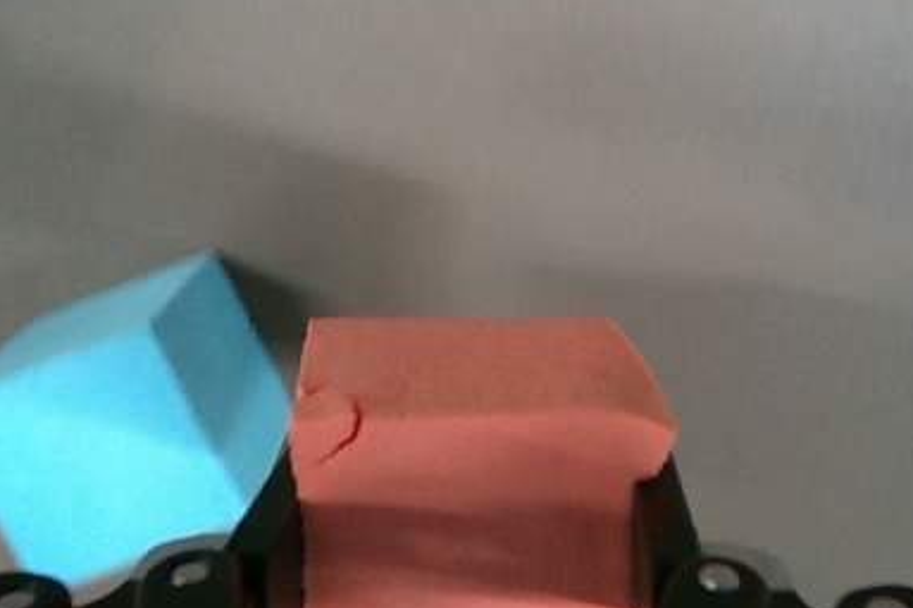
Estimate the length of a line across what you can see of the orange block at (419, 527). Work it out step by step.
True size ≈ 4.8 cm
Endpoints: (305, 526), (629, 529)
Apparent size = √((629 - 305)² + (529 - 526)²) = 324 px
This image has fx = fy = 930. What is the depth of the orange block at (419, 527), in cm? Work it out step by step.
Depth = focal length × true size / apparent size = 930 × 4.8 / 324 = 13.8 cm
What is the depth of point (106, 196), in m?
0.276
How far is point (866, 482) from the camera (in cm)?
31.1
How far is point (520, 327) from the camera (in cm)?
17.1
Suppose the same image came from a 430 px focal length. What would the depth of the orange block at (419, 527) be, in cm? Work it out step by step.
Depth = focal length × true size / apparent size = 430 × 4.8 / 324 = 6.4 cm
